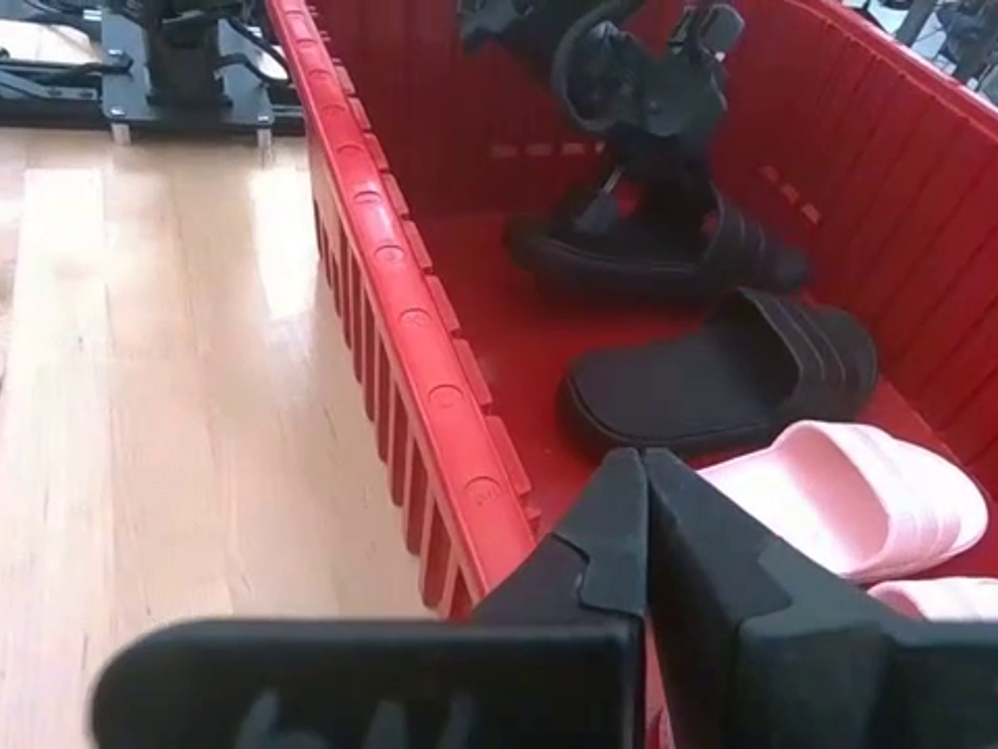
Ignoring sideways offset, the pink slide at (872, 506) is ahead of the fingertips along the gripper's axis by 24 cm.
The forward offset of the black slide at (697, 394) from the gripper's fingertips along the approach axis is 32 cm.
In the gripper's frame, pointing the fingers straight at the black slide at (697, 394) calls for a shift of 6 cm right and 12 cm down.
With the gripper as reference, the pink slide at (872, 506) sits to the right.
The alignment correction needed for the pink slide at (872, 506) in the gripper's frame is 16 cm right and 15 cm down.
